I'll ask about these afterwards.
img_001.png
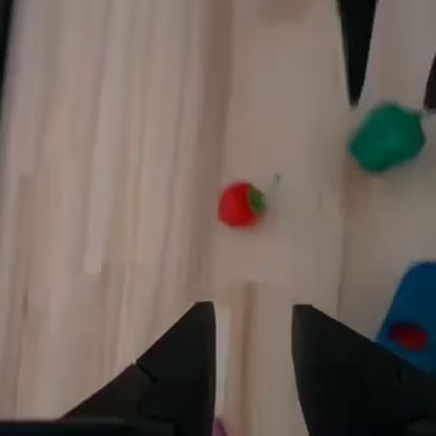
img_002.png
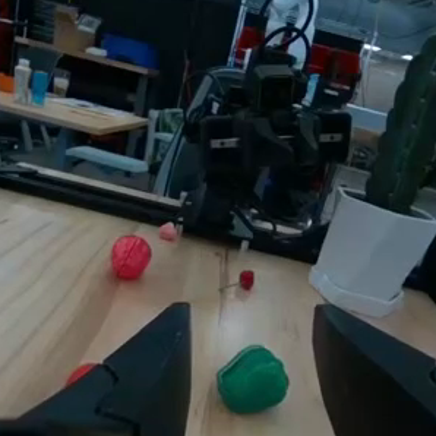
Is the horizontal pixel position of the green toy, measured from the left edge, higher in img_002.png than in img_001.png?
no
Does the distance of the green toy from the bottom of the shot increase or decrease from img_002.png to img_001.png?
increase
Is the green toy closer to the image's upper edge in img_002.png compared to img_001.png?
no
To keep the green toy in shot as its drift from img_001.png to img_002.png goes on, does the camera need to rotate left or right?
left
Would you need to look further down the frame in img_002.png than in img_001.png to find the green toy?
yes
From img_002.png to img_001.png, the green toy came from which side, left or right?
left
